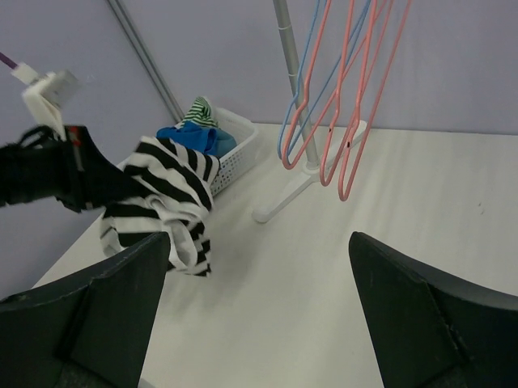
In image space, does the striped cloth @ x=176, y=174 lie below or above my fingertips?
In the picture, the striped cloth @ x=176, y=174 is above the fingertips.
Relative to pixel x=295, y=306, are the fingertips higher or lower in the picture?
In the picture, the fingertips appear higher than pixel x=295, y=306.
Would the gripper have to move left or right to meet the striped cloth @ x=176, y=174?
It's left for the striped cloth @ x=176, y=174.
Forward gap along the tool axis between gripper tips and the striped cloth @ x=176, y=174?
Something like 22.3 cm.
